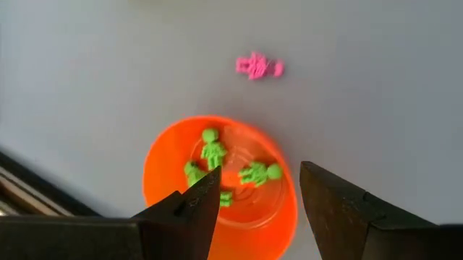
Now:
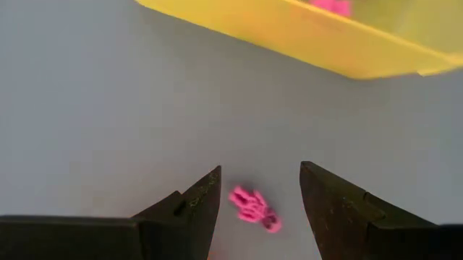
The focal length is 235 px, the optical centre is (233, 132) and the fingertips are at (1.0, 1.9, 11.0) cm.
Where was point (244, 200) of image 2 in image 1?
[247, 65]
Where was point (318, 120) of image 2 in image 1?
out of view
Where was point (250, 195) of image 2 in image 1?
[250, 57]
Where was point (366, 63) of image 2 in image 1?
out of view
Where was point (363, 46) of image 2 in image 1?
out of view
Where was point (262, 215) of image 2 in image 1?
[263, 65]
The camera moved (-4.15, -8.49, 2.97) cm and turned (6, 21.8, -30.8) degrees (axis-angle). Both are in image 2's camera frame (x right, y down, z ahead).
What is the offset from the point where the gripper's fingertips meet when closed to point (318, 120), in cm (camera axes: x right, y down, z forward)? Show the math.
In image 1: out of view, so can't triangulate
Depth ≈ 15.0 cm
Right of the camera = (x - centre x) × depth / focal length = (318 - 233) × 15.0 / 235 = 5.4 cm
Down from the camera = (y - centre y) × depth / focal length = (120 - 132) × 15.0 / 235 = -0.8 cm
From the fingertips = (right, down, depth) - fingertips = (5.4, -0.8, 15.0) - (1.0, 1.9, 11.0) = (4.4, -2.7, 4.0) cm
Between the fingers? no
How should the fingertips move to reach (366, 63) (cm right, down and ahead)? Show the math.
In image 1: out of view, so can't triangulate
Depth ≈ 11.4 cm
Right of the camera = (x - centre x) × depth / focal length = (366 - 233) × 11.4 / 235 = 6.5 cm
Down from the camera = (y - centre y) × depth / focal length = (63 - 132) × 11.4 / 235 = -3.3 cm
From the fingertips = (right, down, depth) - fingertips = (6.5, -3.3, 11.4) - (1.0, 1.9, 11.0) = (5.5, -5.2, 0.4) cm
Between the fingers? no
